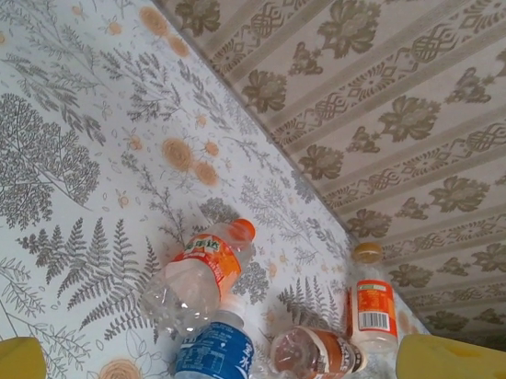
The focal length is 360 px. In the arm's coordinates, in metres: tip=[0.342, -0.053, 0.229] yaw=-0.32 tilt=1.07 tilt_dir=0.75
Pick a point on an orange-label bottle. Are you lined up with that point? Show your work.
Orange-label bottle: at (208, 248)
Going straight down, the gripper lands at: (13, 373)
Gap right in the image ~ 0.125 m
Gap up in the image ~ 0.103 m
Image right, in the arm's axes = (cos(yaw), sin(yaw)) = (cos(-0.32), sin(-0.32)) = (0.949, -0.315)
Image up, in the arm's axes = (-sin(yaw), cos(yaw)) = (0.315, 0.949)
Move = gap right * image right + gap up * image up = 0.125 * (0.949, -0.315) + 0.103 * (0.315, 0.949) = (0.151, 0.058) m
Target = tip + move = (0.342, -0.053) + (0.151, 0.058) = (0.493, 0.005) m
Distance to move = sqrt(0.151**2 + 0.058**2) = 0.162 m
Lined up (within 0.02 m)? 0.162 >= 0.02, so no
